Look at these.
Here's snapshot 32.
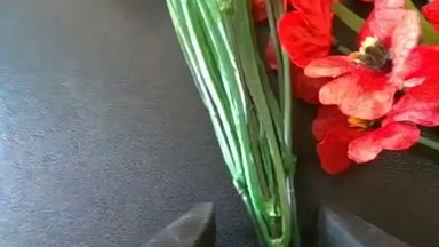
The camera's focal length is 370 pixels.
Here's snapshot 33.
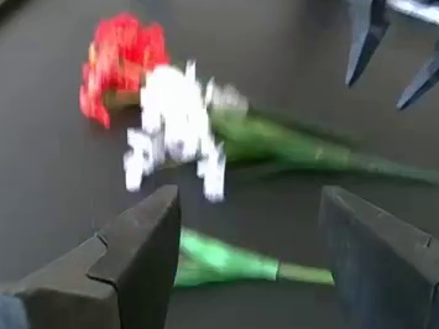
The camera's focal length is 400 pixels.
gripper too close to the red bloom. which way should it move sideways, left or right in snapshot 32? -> left
